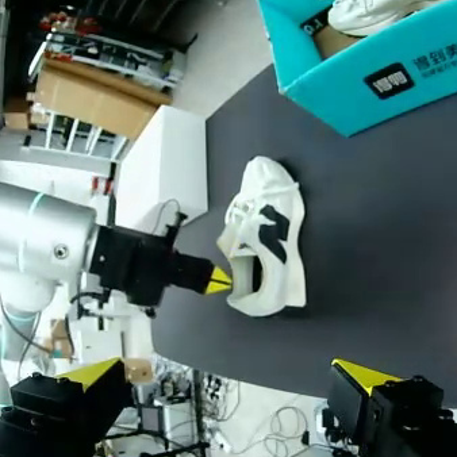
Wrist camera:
**What's the actual width across the white sneaker at <264, 215>? Measure in centimetres. Format: JSON**
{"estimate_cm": 13.2}

**Please give distance of the teal shoebox at <345, 80> from the white sneaker at <264, 215>. Measure in centimetres. Format: JSON**
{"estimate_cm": 24.5}

**How far off is the white sneaker at <264, 215> from whoever took this picture? Measure in centimetres. Format: JSON**
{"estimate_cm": 45.4}

